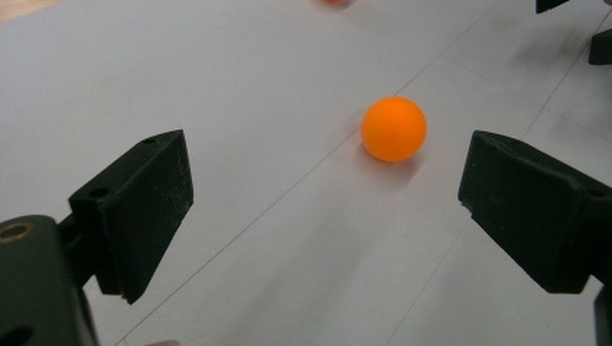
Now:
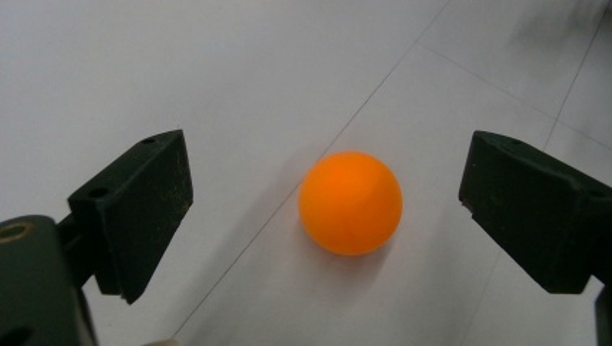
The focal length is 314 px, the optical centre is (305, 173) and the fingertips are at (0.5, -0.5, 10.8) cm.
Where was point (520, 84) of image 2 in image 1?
[517, 82]
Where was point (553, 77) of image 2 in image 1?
[543, 81]
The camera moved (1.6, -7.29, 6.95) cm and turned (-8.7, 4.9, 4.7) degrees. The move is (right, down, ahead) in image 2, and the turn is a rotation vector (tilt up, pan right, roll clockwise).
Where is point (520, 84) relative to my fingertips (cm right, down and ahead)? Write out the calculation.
Same point in image 1: (517, 82)
Lens distortion: small
Corrected for the turn = (517, 82) rotated by (8.7, -4.9, -4.7) degrees = (481, 17)
Parallax in y = 17 − 84 = -67 px
Pixels from centre = 17 − 173 = -156 px
Depth = (focal length × move down − pixels from centre × move ahead) / parallax = (314 × (-7.29) − (-156) × 6.95) / (-67) = (-2289.06 − (-1084.2)) / (-67) = -1204.86 / (-67) = 18.0 cm
Right of the camera = (x − centre x) × depth / focal length = (520 − 305) × 18.0 / 314 = 12.3 cm
Down from the camera = (y − centre y) × depth / focal length = (84 − 173) × 18.0 / 314 = -5.1 cm
Offset = (right, down, depth) − fingertips = (12.3, -5.1, 18.0) − (0.5, -0.5, 10.8) = (11.8, -4.6, 7.2) cm
Between the fingers? no
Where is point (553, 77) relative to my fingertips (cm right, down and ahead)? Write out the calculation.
Same point in image 1: (543, 81)
Lens distortion: small
Corrected for the turn = (543, 81) rotated by (8.7, -4.9, -4.7) degrees = (506, 15)
Parallax in y = 15 − 77 = -62 px
Pixels from centre = 15 − 173 = -158 px
Depth = (focal length × move down − pixels from centre × move ahead) / parallax = (314 × (-7.29) − (-158) × 6.95) / (-62) = (-2289.06 − (-1098.1)) / (-62) = -1190.96 / (-62) = 19.2 cm
Right of the camera = (x − centre x) × depth / focal length = (553 − 305) × 19.2 / 314 = 15.2 cm
Down from the camera = (y − centre y) × depth / focal length = (77 − 173) × 19.2 / 314 = -5.9 cm
Offset = (right, down, depth) − fingertips = (15.2, -5.9, 19.2) − (0.5, -0.5, 10.8) = (14.7, -5.4, 8.4) cm
Between the fingers? no
